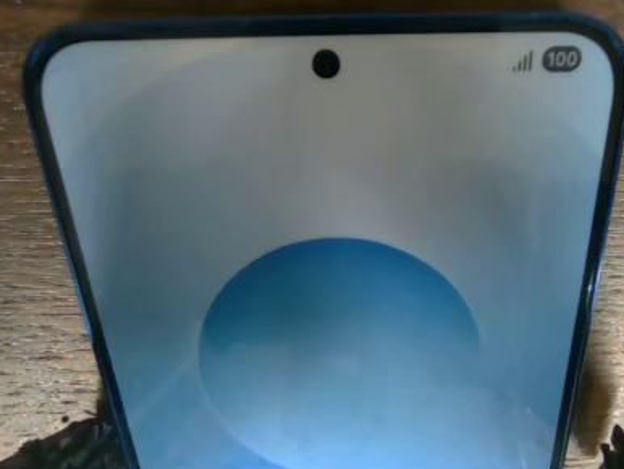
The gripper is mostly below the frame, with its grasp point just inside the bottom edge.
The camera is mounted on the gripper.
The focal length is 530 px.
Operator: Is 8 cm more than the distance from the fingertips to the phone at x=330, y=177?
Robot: yes
